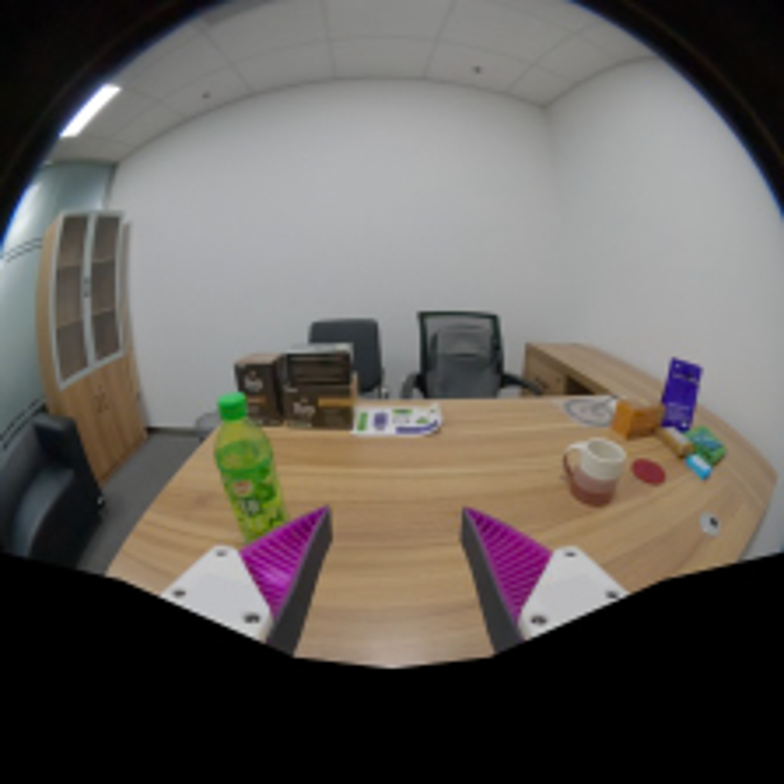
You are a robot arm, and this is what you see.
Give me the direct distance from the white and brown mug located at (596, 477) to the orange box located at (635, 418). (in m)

0.300 meters.

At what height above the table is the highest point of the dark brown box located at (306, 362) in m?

0.167 meters.

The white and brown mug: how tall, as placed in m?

0.082 meters.

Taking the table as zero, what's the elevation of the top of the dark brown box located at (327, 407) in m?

0.081 meters.

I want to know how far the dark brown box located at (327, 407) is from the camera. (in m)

0.614 meters.

